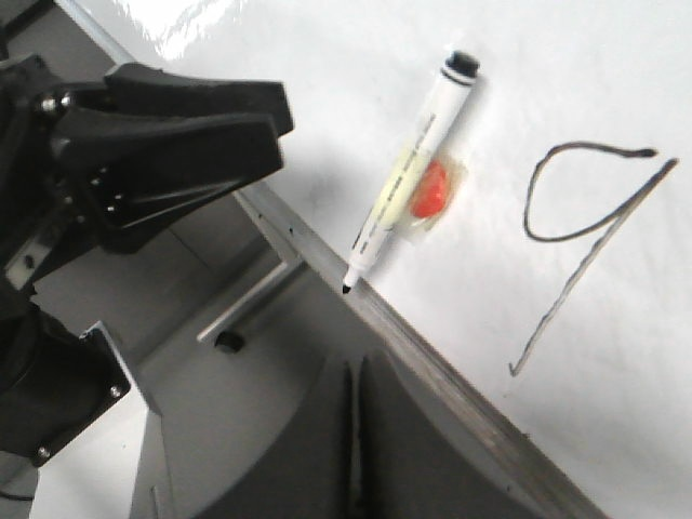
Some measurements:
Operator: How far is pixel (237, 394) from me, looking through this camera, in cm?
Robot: About 133.1 centimetres
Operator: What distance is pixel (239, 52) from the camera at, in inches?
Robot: About 15.0 inches
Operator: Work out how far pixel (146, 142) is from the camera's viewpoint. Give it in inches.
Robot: About 7.2 inches
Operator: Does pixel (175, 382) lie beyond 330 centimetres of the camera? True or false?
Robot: False
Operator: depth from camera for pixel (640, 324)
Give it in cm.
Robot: About 20.3 centimetres
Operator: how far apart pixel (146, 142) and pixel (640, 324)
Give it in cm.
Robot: About 19.3 centimetres
